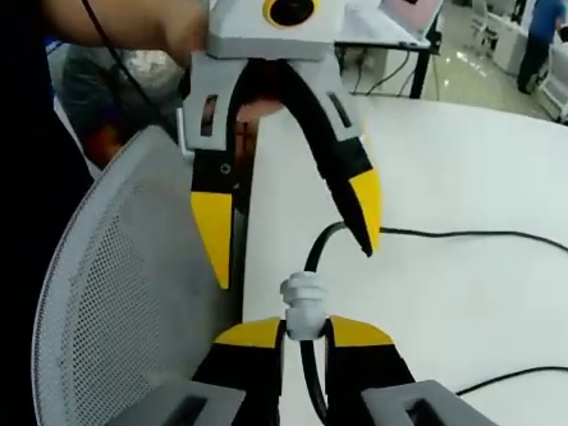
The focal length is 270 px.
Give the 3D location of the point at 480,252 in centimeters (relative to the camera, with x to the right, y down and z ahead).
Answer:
(28.1, 6.5, 31.4)

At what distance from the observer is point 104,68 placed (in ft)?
1.343

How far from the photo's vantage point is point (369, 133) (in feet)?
1.539

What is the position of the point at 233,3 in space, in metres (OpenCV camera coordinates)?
(-0.025, -0.095, 0.095)

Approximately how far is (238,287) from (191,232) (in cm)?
9.9

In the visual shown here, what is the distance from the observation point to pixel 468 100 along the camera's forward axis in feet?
6.352

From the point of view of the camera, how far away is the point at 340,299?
0.972 ft

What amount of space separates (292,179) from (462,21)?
588.6cm

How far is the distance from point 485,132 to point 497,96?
101.06 inches

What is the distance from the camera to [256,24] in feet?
0.358

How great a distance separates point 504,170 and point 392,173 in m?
0.269

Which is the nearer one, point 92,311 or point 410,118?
point 92,311

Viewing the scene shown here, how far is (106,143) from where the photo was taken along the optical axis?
20.32 inches

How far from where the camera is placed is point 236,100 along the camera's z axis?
143 mm

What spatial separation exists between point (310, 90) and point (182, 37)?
10.8 cm

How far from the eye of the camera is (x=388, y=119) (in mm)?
496

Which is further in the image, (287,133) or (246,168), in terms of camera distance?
(246,168)

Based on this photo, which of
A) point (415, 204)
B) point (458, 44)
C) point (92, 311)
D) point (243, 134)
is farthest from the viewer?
point (458, 44)

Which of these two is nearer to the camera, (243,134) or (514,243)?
(514,243)

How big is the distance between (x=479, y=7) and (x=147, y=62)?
179.10 inches

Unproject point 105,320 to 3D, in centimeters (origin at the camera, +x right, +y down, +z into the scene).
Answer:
(-16.0, 10.1, 19.1)

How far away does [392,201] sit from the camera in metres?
0.375

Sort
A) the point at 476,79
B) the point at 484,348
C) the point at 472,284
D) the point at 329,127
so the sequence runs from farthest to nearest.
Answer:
1. the point at 476,79
2. the point at 472,284
3. the point at 484,348
4. the point at 329,127
